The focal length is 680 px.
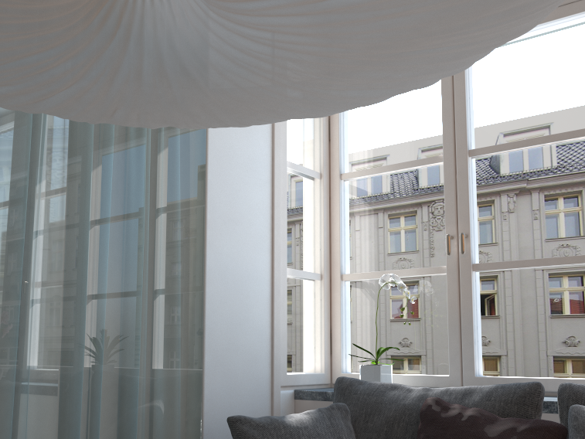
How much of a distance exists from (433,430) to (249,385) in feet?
3.01

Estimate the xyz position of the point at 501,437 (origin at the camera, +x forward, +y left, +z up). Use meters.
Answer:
(2.15, -0.66, -0.69)

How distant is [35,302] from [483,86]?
95.6ft

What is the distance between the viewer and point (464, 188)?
321 centimetres

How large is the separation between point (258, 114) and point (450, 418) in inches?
54.3

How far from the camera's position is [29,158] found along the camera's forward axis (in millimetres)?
2177

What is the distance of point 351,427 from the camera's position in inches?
99.5

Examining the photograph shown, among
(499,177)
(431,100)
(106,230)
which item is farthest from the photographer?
(499,177)

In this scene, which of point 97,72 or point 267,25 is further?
point 97,72

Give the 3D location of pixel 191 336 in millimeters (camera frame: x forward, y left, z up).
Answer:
(2674, 402, -465)

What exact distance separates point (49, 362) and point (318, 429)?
969 mm

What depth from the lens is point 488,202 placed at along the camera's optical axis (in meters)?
61.2

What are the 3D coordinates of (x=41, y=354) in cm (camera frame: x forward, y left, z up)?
(211, 80, -43)

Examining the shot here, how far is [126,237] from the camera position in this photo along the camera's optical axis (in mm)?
2465

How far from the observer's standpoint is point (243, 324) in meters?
2.95

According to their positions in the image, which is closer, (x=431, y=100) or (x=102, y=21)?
(x=102, y=21)

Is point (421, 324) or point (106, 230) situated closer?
point (106, 230)

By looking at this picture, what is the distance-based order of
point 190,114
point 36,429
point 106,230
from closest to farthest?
point 190,114
point 36,429
point 106,230

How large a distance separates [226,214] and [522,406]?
139 cm

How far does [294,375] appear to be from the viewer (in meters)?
3.20

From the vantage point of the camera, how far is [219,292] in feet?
9.33

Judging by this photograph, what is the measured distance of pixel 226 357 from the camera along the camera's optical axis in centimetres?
283

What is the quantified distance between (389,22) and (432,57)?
193 millimetres
